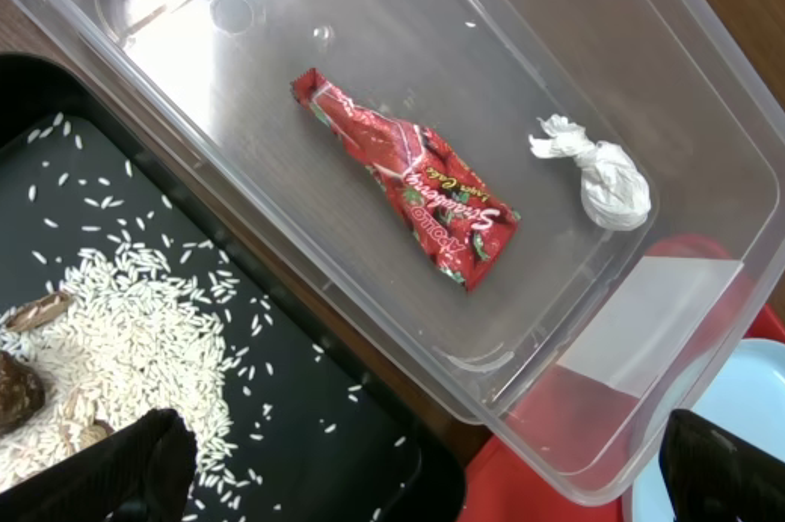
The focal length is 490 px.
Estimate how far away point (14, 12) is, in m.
0.217
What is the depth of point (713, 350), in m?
0.194
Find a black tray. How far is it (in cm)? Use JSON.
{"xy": [338, 474], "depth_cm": 24.8}
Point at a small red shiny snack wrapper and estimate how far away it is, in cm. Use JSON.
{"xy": [462, 221], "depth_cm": 26.0}
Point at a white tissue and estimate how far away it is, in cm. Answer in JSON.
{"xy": [616, 201], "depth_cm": 26.9}
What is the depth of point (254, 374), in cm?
23.8
